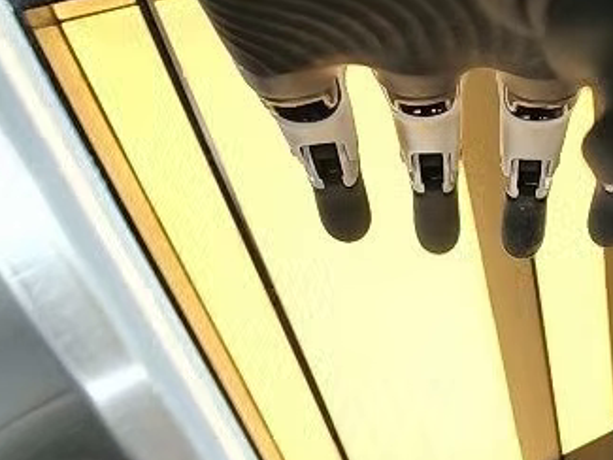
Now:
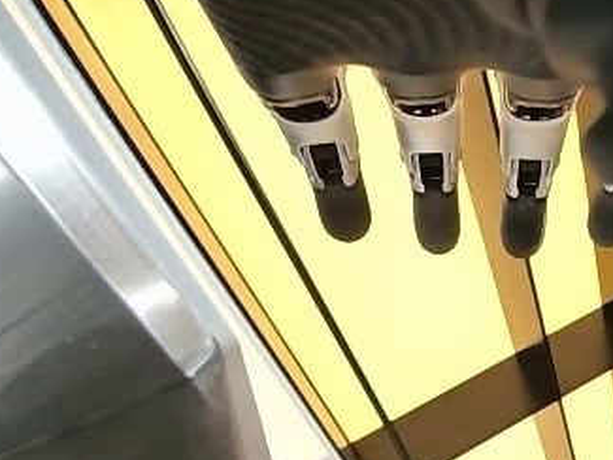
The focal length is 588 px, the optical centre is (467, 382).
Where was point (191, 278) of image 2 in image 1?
[198, 409]
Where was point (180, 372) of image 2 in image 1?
out of view
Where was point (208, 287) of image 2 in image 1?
[215, 417]
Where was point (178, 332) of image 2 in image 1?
out of view
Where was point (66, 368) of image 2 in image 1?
out of view
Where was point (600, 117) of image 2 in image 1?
on the gripper
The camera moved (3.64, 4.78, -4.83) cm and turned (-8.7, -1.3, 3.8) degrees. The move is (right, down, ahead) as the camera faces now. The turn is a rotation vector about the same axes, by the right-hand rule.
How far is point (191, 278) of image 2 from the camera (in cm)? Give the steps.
In image 1: (198, 409)
Lens distortion: small
Corrected for the turn = (198, 409) rotated by (8.7, 1.3, -3.8) degrees = (213, 337)
Parallax in y = 337 - 278 = 59 px
Pixels from centre = 337 - 382 = -45 px
Depth = (focal length × move down - pixels from centre × move ahead) / parallax = (588 × 4.78 - (-45) × (-4.83)) / 59 = (2810.64 - 217.35) / 59 = 2593.29 / 59 = 44.0 cm
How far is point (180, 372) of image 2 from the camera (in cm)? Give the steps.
In image 1: out of view, so can't triangulate
Depth by eye ≈ 44.8 cm
